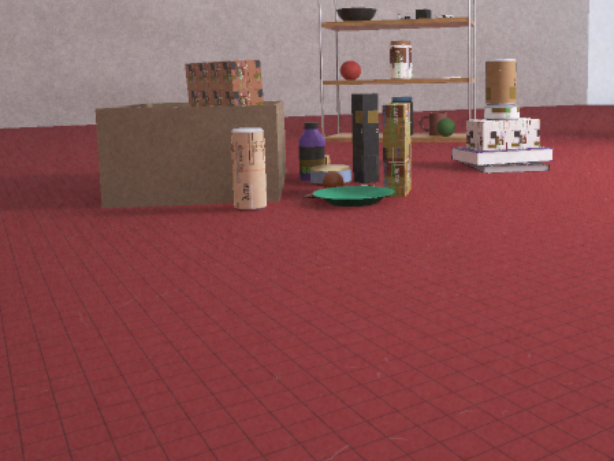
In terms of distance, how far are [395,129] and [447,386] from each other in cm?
76.7

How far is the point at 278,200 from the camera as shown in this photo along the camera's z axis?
1.18 meters

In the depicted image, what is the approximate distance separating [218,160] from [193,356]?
0.68m

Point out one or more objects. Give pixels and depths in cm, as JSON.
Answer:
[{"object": "book", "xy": [501, 155], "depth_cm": 147.4}, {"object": "can", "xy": [249, 168], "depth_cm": 107.9}, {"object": "box", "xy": [365, 137], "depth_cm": 133.7}]

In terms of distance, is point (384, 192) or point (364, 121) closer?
point (384, 192)

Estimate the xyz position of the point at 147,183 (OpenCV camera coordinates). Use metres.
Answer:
(-0.272, -0.082, 1.174)

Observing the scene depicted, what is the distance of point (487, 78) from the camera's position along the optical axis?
1.50m

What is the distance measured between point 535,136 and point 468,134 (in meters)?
0.16

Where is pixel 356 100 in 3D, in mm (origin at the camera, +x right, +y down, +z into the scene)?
(101, -268, 1339)

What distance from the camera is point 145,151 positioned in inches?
45.74

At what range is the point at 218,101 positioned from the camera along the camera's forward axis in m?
1.30

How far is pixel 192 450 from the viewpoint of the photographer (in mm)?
391

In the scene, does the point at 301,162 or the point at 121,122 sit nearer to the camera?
the point at 121,122

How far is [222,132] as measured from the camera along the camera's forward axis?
1.16 metres

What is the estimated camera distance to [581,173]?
1397mm

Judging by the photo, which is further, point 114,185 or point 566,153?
point 566,153

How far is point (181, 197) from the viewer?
46.42 inches

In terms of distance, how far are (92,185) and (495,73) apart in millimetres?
935
